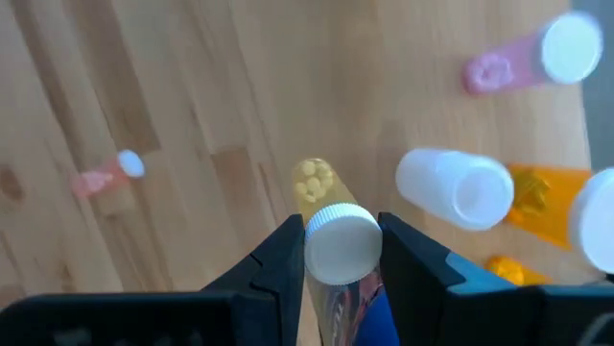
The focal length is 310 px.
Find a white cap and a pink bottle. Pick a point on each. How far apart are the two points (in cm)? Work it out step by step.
White cap: at (343, 232), depth ≈ 9.3 cm
Pink bottle: at (107, 177), depth ≈ 31.5 cm
Gap across the image ≈ 22.0 cm
Depth gap = 31.5 − 9.3 = 22.2 cm
Total distance = √(gap across the image² + depth gap²) = √(22.0² + 22.2²) = 31.3 cm
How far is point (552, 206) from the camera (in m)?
0.15
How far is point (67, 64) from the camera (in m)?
0.30
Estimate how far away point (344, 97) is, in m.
0.18
